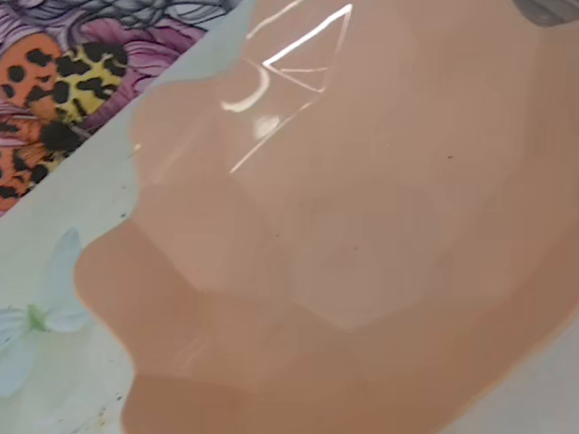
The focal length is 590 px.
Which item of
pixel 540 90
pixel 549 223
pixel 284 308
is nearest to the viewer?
pixel 549 223

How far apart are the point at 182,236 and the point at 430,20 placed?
165mm

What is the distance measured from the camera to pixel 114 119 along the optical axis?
18.87 inches

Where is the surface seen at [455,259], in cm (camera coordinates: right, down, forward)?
(8.0, 2.1, 27.5)

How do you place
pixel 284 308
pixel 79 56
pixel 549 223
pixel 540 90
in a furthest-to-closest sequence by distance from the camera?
pixel 79 56
pixel 284 308
pixel 540 90
pixel 549 223

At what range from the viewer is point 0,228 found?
0.485 meters

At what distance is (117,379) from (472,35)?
26.1 cm

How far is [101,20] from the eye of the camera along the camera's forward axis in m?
0.467

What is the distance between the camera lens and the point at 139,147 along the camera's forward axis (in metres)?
0.338

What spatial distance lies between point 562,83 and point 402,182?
9.6 centimetres

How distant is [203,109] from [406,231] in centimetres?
13.1

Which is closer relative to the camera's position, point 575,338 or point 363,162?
point 575,338

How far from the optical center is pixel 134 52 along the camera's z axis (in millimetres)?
489

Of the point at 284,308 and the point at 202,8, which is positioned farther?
the point at 202,8

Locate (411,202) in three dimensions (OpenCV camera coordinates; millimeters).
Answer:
(65, -5, 307)

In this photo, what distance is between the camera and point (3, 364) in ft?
1.327

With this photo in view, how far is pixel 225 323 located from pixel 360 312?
7.0 cm

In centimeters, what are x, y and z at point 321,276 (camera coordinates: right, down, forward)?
(1.8, 3.2, 31.4)

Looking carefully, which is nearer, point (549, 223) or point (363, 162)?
point (549, 223)

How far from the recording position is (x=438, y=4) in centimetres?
30.0

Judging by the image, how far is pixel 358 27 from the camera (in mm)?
330

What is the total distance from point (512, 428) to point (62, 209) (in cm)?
35.3

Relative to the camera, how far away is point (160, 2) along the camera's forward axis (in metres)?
0.478
